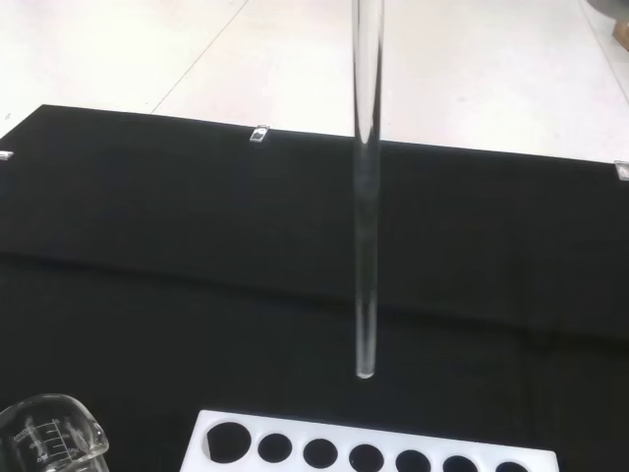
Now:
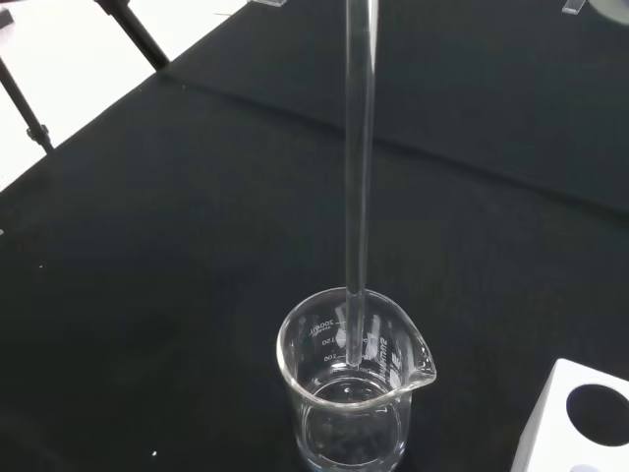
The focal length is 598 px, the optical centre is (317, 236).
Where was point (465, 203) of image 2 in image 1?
[170, 306]
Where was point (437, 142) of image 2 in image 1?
[149, 260]
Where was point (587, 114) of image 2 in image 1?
[264, 221]
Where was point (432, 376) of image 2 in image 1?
[106, 446]
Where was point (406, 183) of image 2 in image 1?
[121, 299]
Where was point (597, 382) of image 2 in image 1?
[225, 420]
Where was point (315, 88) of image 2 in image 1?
[40, 229]
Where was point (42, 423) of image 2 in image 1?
out of view
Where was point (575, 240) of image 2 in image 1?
[253, 320]
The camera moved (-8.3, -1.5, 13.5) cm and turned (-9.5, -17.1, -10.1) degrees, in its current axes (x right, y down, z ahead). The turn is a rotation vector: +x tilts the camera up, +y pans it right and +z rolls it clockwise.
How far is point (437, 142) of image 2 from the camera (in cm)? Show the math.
Match in image 1: (149, 260)
Lens distortion: small
Corrected for the turn = (149, 260) rotated by (9.5, 17.1, 10.1) degrees = (338, 148)
Parallax in x = 338 − 437 = -99 px
Pixels from centre = 338 − 317 = 21 px
Depth = (focal length × move right − pixels from centre × move ahead) ÷ parallax = (598 × (-8.3) − 21 × 13.5) ÷ (-99) = (-4963.4 − 283.5) ÷ (-99) = -5246.9 ÷ (-99) = 53.0 cm
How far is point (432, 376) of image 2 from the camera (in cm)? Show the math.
Match in image 1: (106, 446)
Lens distortion: small
Corrected for the turn = (106, 446) rotated by (9.5, 17.1, 10.1) degrees = (275, 309)
Parallax in x = 275 − 432 = -157 px
Pixels from centre = 275 − 317 = -42 px
Depth = (focal length × move right − pixels from centre × move ahead) ÷ parallax = (598 × (-8.3) − (-42) × 13.5) ÷ (-157) = (-4963.4 − (-567)) ÷ (-157) = -4396.4 ÷ (-157) = 28.0 cm
